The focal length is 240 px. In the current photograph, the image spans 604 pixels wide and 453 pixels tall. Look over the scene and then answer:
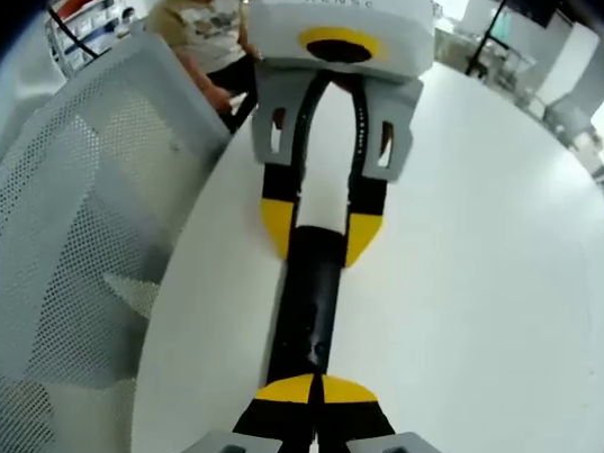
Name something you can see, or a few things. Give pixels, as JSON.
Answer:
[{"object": "white mesh chair", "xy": [53, 265]}]

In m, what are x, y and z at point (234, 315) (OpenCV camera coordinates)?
(-0.048, 0.061, 0.153)

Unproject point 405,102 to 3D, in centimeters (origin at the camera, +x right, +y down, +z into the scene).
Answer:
(5.4, -6.9, 10.7)

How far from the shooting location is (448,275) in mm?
170

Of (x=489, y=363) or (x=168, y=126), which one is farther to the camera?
(x=168, y=126)

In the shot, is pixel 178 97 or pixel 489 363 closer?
pixel 489 363

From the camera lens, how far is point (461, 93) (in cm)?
34.5

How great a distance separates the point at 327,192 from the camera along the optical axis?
0.204m

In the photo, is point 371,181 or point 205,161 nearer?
point 371,181

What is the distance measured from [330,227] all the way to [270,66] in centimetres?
12.6

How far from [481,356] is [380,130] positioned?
0.195 meters

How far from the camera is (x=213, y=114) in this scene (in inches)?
8.54

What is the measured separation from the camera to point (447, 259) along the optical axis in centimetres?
17.7

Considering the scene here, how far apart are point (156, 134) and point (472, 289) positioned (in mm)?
314

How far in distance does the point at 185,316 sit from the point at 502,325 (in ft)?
0.899

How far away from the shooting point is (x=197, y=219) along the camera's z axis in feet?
0.619

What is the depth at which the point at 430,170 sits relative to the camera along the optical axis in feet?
0.738

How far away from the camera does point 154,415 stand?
0.111 metres
